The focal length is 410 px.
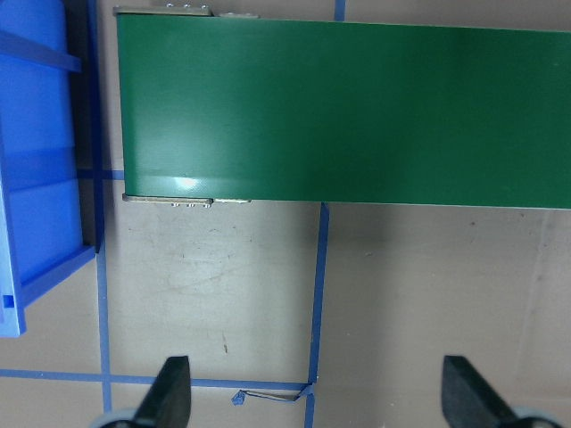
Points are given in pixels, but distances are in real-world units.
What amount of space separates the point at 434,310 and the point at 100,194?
1.270 ft

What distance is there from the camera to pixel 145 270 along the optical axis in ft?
1.490

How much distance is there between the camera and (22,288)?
322 millimetres

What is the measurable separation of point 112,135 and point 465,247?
391 millimetres

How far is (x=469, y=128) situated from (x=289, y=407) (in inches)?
14.40

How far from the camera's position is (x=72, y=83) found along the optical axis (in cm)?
41.2

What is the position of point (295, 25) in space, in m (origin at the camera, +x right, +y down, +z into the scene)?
(0.006, -0.156, 0.340)

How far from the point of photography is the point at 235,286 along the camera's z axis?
45.9 centimetres

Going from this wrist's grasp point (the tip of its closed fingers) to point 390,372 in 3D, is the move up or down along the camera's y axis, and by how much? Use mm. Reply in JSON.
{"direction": "down", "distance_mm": 125}

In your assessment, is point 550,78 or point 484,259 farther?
point 484,259

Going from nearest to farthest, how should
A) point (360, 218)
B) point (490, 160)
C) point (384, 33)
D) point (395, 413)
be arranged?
point (384, 33), point (490, 160), point (360, 218), point (395, 413)

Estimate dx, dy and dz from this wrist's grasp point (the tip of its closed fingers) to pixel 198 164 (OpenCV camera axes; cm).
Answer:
(-9.0, -10.2, 20.1)

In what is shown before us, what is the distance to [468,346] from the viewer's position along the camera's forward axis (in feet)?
1.564

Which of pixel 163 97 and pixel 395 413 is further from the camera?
pixel 395 413

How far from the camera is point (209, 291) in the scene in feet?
1.509

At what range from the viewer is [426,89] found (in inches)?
13.86

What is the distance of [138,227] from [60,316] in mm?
140

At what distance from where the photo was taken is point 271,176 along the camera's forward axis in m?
0.364

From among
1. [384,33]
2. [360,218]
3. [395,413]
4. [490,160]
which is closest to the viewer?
[384,33]

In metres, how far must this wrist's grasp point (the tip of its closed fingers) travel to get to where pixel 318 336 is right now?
0.323

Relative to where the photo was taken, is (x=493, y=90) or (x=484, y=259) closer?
(x=493, y=90)

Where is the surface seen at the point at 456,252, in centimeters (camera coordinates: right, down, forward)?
(18.4, 4.1, 45.3)

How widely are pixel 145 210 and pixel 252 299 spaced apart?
150 millimetres

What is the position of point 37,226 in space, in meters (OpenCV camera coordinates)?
(-0.216, 0.009, 0.355)

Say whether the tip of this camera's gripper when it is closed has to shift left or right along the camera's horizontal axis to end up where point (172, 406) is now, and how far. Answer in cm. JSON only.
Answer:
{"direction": "left", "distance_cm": 4.7}

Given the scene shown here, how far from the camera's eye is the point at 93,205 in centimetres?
43.8

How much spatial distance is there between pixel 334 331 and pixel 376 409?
11.5 centimetres
